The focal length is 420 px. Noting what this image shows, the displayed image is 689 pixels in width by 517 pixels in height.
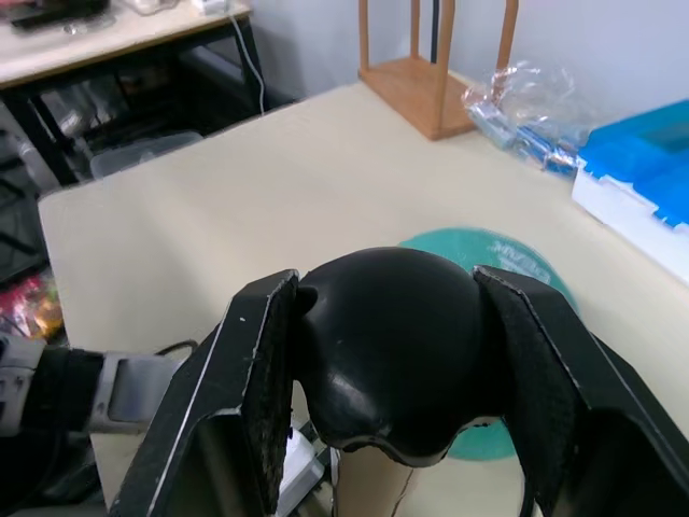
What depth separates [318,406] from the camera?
3.00 inches

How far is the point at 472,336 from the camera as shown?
0.077 metres

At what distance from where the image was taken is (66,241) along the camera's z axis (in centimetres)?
58.9

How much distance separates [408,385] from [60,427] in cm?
32.3

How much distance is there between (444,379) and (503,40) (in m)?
0.690

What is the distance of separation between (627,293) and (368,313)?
459 mm

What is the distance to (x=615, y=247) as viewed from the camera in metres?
0.479

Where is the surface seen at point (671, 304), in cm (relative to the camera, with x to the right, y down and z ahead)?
(33.2, 5.0, 41.9)

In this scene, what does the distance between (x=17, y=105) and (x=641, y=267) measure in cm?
144.2

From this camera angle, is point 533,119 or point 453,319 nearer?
point 453,319

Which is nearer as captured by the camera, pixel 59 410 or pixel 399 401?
pixel 399 401

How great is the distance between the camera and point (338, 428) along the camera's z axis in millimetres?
73

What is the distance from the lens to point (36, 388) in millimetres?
286

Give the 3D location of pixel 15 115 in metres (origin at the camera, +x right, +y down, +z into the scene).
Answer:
(-0.903, -0.379, 1.117)

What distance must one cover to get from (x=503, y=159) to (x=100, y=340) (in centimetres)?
58.5

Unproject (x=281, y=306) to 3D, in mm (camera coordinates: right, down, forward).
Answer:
(-12, 10, 80)

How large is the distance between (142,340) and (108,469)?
5.26 inches

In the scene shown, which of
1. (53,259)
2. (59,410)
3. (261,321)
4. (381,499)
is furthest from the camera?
(53,259)

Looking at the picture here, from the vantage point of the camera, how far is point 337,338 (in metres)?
0.078

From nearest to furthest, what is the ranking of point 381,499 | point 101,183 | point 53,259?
point 381,499 < point 53,259 < point 101,183

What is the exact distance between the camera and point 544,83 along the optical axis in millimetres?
619

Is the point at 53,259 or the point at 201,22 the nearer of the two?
the point at 53,259

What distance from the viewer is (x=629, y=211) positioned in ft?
1.521
